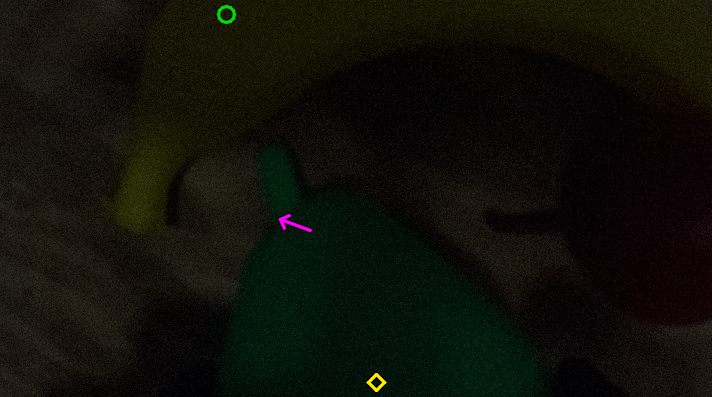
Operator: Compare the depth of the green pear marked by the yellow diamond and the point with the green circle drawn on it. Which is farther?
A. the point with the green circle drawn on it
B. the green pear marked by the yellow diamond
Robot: A
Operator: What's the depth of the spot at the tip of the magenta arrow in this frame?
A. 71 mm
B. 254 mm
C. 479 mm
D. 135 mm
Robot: D
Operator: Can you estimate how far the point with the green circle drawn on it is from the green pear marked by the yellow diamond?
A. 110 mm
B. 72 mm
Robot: B
